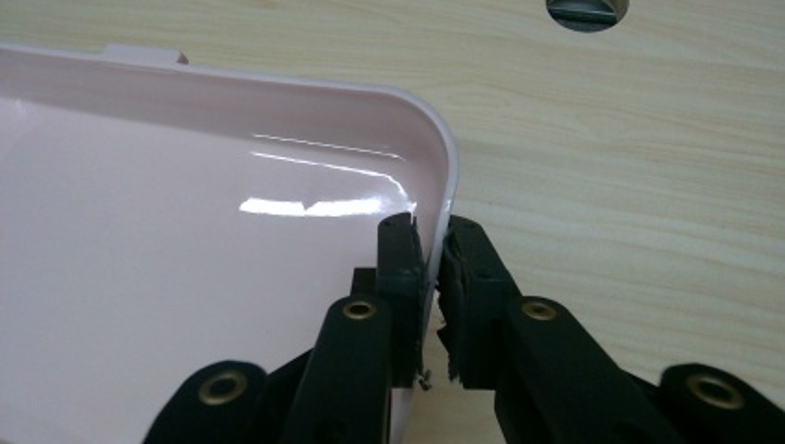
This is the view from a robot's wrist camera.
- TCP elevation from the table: 10.3cm
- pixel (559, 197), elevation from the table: 0.0cm
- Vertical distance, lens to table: 21.2cm
